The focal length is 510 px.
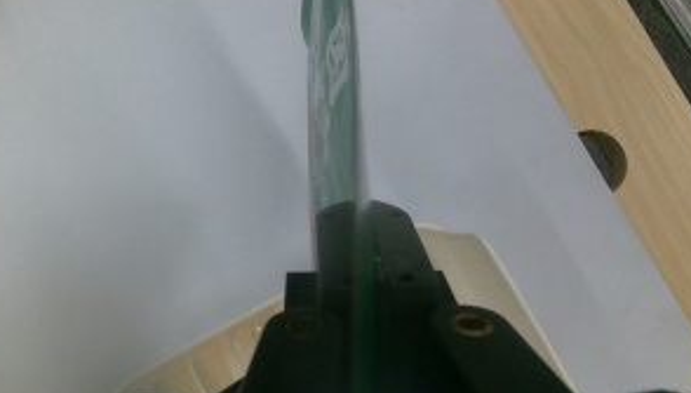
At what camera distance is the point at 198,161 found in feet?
1.13

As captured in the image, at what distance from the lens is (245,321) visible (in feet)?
1.07

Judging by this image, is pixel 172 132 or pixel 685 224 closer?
pixel 172 132

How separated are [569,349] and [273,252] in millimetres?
207

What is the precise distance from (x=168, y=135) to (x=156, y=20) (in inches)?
3.27

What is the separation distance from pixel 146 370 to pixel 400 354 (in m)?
0.30

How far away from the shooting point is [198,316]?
0.33 metres

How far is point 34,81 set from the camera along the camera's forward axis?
13.67 inches

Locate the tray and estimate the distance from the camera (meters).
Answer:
(196,361), 0.325 meters

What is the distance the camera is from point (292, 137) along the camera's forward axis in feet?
1.15

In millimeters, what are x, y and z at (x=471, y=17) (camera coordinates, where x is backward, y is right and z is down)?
(-364, 87, -124)

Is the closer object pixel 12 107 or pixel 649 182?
pixel 12 107

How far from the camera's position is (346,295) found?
84mm

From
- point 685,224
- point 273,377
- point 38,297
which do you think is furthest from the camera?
point 685,224

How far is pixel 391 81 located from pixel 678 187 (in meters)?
0.22

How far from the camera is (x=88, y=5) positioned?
0.35 metres

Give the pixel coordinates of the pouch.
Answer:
[334, 85]

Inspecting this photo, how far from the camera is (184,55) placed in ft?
1.16

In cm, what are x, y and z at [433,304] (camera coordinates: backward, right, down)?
(-8.1, 1.4, 1.7)
